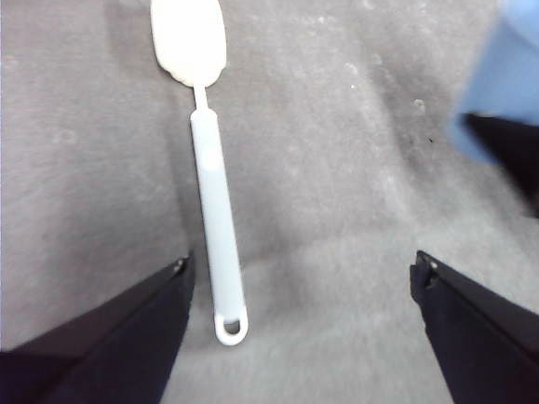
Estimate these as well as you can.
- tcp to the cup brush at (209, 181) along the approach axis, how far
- ~15.5 cm
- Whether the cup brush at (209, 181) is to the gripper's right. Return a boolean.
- False
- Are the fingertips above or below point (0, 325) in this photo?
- Above
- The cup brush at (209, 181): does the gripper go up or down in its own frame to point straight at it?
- Down
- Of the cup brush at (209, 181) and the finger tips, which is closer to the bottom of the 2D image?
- The finger tips
